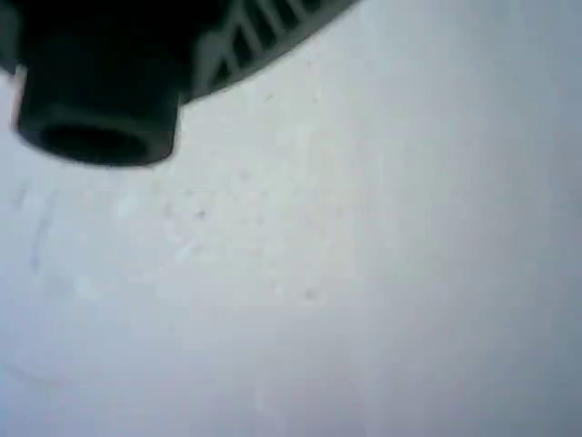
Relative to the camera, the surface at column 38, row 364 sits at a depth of 28 cm.
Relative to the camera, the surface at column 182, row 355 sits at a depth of 28 cm.
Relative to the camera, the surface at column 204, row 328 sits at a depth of 28 cm.
